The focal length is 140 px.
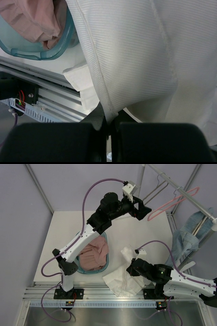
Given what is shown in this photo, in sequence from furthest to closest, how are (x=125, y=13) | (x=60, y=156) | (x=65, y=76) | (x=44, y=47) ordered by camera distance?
(x=44, y=47), (x=65, y=76), (x=125, y=13), (x=60, y=156)

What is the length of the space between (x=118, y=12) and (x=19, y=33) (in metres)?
0.330

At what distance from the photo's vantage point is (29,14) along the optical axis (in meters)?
0.209

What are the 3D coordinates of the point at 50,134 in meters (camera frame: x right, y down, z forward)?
(-0.014, 0.013, 0.033)

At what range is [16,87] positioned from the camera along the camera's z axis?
430 millimetres

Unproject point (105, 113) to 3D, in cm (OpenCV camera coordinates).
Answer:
(-0.2, 2.3, 9.4)

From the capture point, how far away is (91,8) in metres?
0.088

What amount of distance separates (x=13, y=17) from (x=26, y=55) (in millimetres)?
80

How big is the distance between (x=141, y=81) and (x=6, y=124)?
24.18 inches

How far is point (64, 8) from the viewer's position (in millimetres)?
232

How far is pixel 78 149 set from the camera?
0.101 ft

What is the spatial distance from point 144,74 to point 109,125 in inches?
1.71

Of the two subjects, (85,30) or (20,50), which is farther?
(20,50)

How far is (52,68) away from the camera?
0.383 meters

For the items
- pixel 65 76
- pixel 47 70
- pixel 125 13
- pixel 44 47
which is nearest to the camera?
pixel 125 13

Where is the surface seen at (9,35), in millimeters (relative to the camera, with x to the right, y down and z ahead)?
(-243, -113, 336)

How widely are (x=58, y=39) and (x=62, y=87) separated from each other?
146 mm

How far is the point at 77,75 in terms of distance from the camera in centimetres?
30.3

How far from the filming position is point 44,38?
0.292 meters

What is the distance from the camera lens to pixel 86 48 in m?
0.094

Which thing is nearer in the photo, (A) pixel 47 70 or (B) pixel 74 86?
(B) pixel 74 86

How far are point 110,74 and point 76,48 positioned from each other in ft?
0.882

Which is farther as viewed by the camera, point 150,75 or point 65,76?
point 65,76
